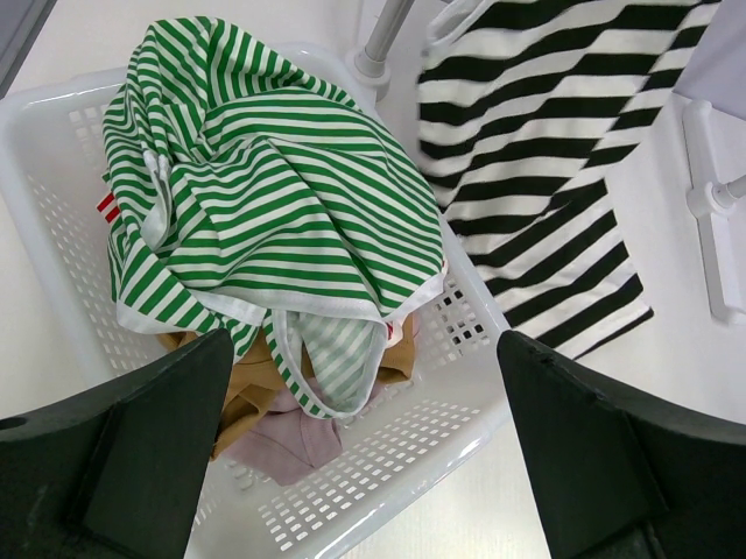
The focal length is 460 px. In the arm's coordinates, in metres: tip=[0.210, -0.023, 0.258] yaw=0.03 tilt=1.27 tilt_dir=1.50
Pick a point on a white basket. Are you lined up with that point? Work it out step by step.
White basket: at (428, 424)
Spot straight below the gripper: (295, 402)
Offset right in the picture: about 0.105 m
Offset up in the picture: about -0.007 m
Picture right, in the arm's axes = (cos(yaw), sin(yaw)) = (cos(0.03), sin(0.03)) = (1.000, 0.030)
Picture up, in the arm's axes = (-sin(yaw), cos(yaw)) = (-0.030, 1.000)
Move = offset right * picture right + offset up * picture up = 0.105 * (1.000, 0.030) + (-0.007) * (-0.030, 1.000) = (0.105, -0.004) m
New position = tip + move = (0.210, -0.023) + (0.105, -0.004) = (0.315, -0.027) m
Length of the move = sqrt(0.105^2 + (-0.004)^2) = 0.105 m
Lined up (within 0.02 m)? 0.105 >= 0.02, so no
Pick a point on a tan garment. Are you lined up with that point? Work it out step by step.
Tan garment: at (254, 383)
Spot straight below the gripper: (295, 402)
Offset right in the picture: about -0.026 m
Offset up in the picture: about 0.015 m
Picture right, in the arm's axes = (cos(yaw), sin(yaw)) = (cos(0.03), sin(0.03)) = (1.000, 0.030)
Picture up, in the arm's axes = (-sin(yaw), cos(yaw)) = (-0.030, 1.000)
Move = offset right * picture right + offset up * picture up = -0.026 * (1.000, 0.030) + 0.015 * (-0.030, 1.000) = (-0.026, 0.014) m
New position = tip + move = (0.210, -0.023) + (-0.026, 0.014) = (0.184, -0.009) m
Length of the move = sqrt((-0.026)^2 + 0.014^2) = 0.030 m
Lined up (within 0.02 m)? 0.030 >= 0.02, so no
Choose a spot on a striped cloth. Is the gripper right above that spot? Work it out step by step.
Striped cloth: at (278, 214)
Spot straight below the gripper: (295, 402)
Offset right in the picture: about -0.027 m
Offset up in the picture: about 0.094 m
Picture right, in the arm's axes = (cos(yaw), sin(yaw)) = (cos(0.03), sin(0.03)) = (1.000, 0.030)
Picture up, in the arm's axes = (-sin(yaw), cos(yaw)) = (-0.030, 1.000)
Move = offset right * picture right + offset up * picture up = -0.027 * (1.000, 0.030) + 0.094 * (-0.030, 1.000) = (-0.030, 0.093) m
New position = tip + move = (0.210, -0.023) + (-0.030, 0.093) = (0.180, 0.070) m
Length of the move = sqrt((-0.030)^2 + 0.093^2) = 0.098 m
Lined up (within 0.02 m)? 0.098 >= 0.02, so no
